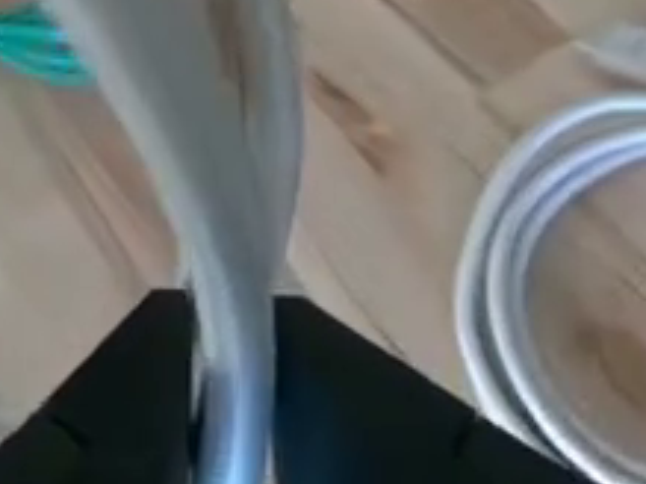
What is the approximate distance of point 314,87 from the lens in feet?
1.212

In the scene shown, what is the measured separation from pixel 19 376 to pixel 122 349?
0.848 ft

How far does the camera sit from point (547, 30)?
373 millimetres

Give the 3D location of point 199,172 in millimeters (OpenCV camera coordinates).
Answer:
(-12, -7, 91)

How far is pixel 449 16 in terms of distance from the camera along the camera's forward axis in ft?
1.243

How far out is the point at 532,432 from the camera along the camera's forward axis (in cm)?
30.4

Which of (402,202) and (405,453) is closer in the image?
(405,453)

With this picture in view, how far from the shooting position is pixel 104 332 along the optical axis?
0.334 m

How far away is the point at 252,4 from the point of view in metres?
0.102

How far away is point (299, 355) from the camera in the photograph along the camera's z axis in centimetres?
9.3

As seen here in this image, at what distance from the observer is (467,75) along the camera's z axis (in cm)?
36.8

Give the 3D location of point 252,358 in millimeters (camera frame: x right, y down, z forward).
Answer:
(-8, 12, 99)

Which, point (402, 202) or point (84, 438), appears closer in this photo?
point (84, 438)

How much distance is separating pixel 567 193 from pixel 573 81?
5.1 centimetres

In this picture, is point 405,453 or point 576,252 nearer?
point 405,453

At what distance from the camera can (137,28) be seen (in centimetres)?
8.5

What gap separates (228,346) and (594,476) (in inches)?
8.83

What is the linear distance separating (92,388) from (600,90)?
312 mm

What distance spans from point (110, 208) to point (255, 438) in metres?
0.265

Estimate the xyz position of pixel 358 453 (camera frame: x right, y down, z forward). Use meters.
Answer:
(0.002, 0.017, 0.078)
